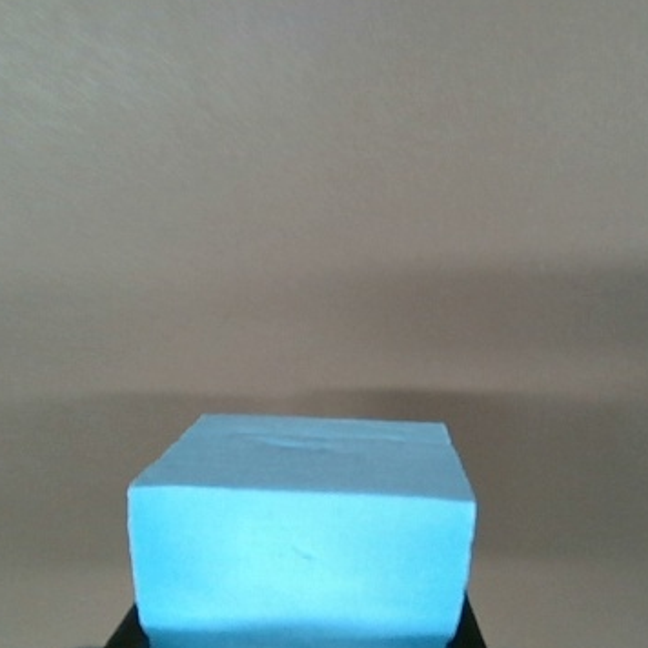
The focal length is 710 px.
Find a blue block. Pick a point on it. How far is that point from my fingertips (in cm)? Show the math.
Where the fingertips would meet: pixel (311, 614), depth: about 16.4 cm
Blue block: pixel (303, 545), depth: about 12.1 cm
Ahead = object depth - fingertip depth = 12.1 - 16.4 = -4.3 cm
Right of the fingertips: about 0.1 cm
Down from the fingertips: about -2.8 cm
Straight-line distance = sqrt(ahead^2 + right^2 + down^2) = sqrt((-4.3)^2 + 0.1^2 + (-2.8)^2) = 5.1 cm
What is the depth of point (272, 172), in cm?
23.5
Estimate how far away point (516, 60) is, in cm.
22.4
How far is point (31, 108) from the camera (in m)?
0.232
